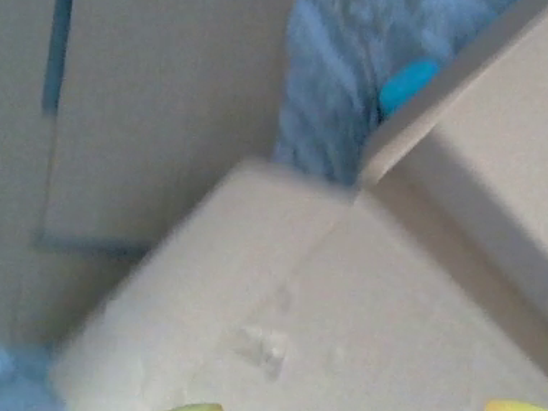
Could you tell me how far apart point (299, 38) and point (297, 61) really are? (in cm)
1.3 centimeters
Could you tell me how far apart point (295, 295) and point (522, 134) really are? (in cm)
13.4 centimeters
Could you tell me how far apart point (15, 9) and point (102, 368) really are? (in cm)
14.6 centimeters
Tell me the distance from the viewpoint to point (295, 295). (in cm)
23.0 centimeters
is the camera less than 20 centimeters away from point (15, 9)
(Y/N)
N
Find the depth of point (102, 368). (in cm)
22.9 centimeters
